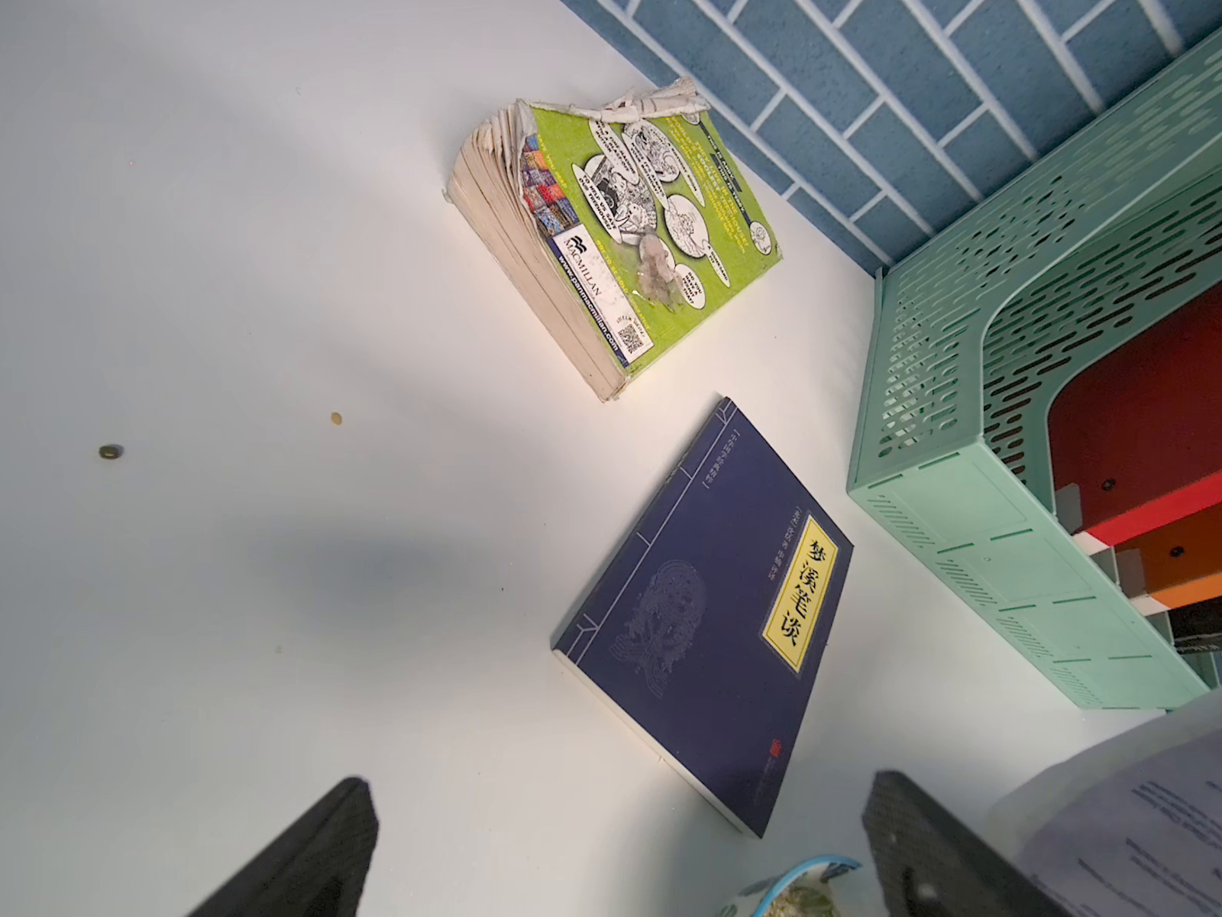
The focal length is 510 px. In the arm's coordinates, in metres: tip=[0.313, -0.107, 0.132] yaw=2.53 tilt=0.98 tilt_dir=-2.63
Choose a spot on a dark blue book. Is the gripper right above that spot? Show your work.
Dark blue book: at (696, 635)
Where the gripper would land: (447, 747)
Error right in the image: about 0.115 m
Error up in the image: about 0.043 m
Image right, in the arm's axes = (cos(yaw), sin(yaw)) = (cos(2.53), sin(2.53)) = (-0.819, 0.574)
Image up, in the arm's axes = (-sin(yaw), cos(yaw)) = (-0.574, -0.819)
Move = error right * image right + error up * image up = 0.115 * (-0.819, 0.574) + 0.043 * (-0.574, -0.819) = (-0.119, 0.031) m
Target = tip + move = (0.313, -0.107) + (-0.119, 0.031) = (0.194, -0.076) m
Length of the move = sqrt((-0.119)^2 + 0.031^2) = 0.123 m
Lined up (within 0.02 m)? 0.123 >= 0.02, so no
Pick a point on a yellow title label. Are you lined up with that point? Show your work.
Yellow title label: at (787, 632)
Where the gripper would land: (447, 747)
Error right in the image: about 0.180 m
Error up in the image: about 0.048 m
Image right, in the arm's axes = (cos(yaw), sin(yaw)) = (cos(2.53), sin(2.53)) = (-0.819, 0.574)
Image up, in the arm's axes = (-sin(yaw), cos(yaw)) = (-0.574, -0.819)
Move = error right * image right + error up * image up = 0.180 * (-0.819, 0.574) + 0.048 * (-0.574, -0.819) = (-0.175, 0.064) m
Target = tip + move = (0.313, -0.107) + (-0.175, 0.064) = (0.138, -0.043) m
Length of the move = sqrt((-0.175)^2 + 0.064^2) = 0.186 m
Lined up (within 0.02 m)? 0.186 >= 0.02, so no
